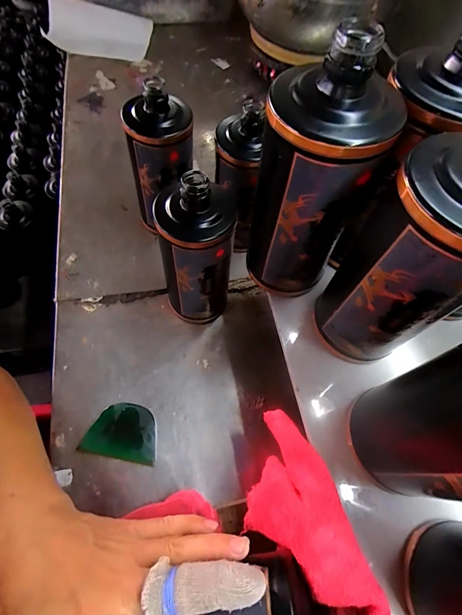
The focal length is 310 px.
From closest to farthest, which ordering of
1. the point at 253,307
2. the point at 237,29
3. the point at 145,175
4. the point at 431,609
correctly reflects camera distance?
1. the point at 431,609
2. the point at 145,175
3. the point at 253,307
4. the point at 237,29

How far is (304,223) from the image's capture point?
218 millimetres

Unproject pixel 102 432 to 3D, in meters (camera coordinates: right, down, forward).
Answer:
(-0.139, 0.135, 0.336)

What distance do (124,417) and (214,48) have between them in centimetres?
75.4

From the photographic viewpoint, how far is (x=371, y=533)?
22.7cm

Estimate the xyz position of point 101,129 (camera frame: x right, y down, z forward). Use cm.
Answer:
(-23.5, -32.4, 56.4)

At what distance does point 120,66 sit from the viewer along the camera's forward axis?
25.75 inches

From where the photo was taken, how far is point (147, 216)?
1.504 ft

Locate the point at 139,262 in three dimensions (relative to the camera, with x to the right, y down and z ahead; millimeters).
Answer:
(-136, -68, 462)

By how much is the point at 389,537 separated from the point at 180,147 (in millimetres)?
411

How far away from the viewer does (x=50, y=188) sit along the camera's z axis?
2.333 ft

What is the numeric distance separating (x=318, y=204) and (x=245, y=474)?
11.31 inches

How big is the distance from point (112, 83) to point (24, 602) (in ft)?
2.589

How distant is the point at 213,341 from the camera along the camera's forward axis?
1.337ft

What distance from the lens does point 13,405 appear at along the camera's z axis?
283mm

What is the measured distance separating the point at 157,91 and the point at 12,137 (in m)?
0.692

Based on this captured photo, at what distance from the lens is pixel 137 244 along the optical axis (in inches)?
18.56

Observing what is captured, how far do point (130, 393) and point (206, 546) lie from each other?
20.2cm

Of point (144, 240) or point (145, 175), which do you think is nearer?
point (145, 175)

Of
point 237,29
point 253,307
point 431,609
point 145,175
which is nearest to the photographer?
point 431,609

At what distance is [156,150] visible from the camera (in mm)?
356

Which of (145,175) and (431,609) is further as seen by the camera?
(145,175)

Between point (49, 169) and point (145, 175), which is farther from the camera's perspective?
point (49, 169)
